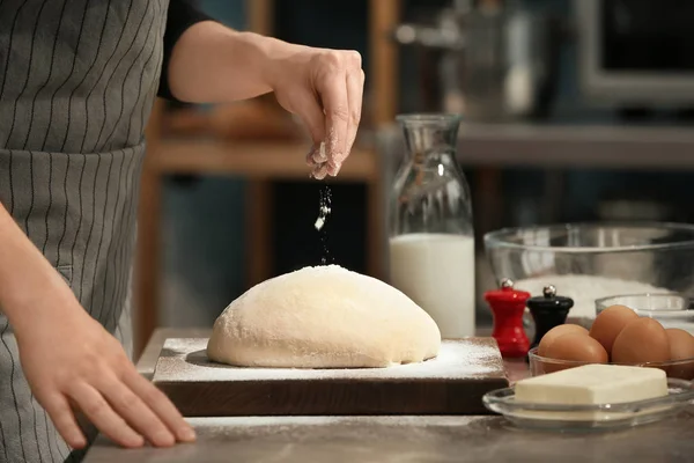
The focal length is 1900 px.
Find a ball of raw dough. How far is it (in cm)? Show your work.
Position in the image: (323, 323)
Opposite edges: (214, 325), (434, 323)
Span in the image = sqrt((434 - 214)^2 + (325 - 323)^2) = 220 px
Physical span: about 20.8 cm
Depth = focal length * physical span / span in the image = 1900 * 20.8 / 220 = 179.6 cm
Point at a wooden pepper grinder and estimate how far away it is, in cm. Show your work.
Position in the image: (509, 318)
Opposite edges: (503, 279), (514, 357)
Span in the image = sqrt((514 - 503)^2 + (357 - 279)^2) = 79 px
Physical span: about 8.2 cm
Depth = focal length * physical span / span in the image = 1900 * 8.2 / 79 = 197.2 cm
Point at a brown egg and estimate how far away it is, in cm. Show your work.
Position in the image: (575, 351)
Opposite edges: (546, 353), (604, 347)
Span in the image = sqrt((604 - 546)^2 + (353 - 347)^2) = 58 px
Physical span: about 5.5 cm
Depth = focal length * physical span / span in the image = 1900 * 5.5 / 58 = 180.2 cm
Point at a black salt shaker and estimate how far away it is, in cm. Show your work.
Position in the image: (548, 311)
Opposite edges: (530, 347), (555, 288)
Span in the image = sqrt((555 - 530)^2 + (347 - 288)^2) = 64 px
Physical span: about 6.6 cm
Depth = focal length * physical span / span in the image = 1900 * 6.6 / 64 = 195.9 cm
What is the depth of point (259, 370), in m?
1.76
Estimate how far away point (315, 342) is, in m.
1.77
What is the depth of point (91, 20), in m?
2.04
